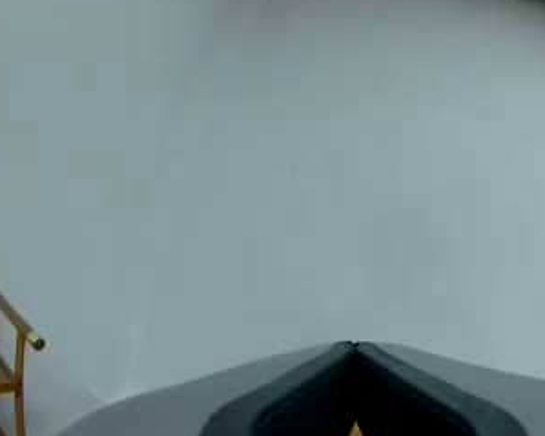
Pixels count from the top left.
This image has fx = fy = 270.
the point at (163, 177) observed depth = 109.8 cm
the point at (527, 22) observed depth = 75.1 cm
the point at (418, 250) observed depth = 78.1 cm
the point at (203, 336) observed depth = 93.8 cm
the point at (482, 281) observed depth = 69.2 cm
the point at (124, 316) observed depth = 103.3 cm
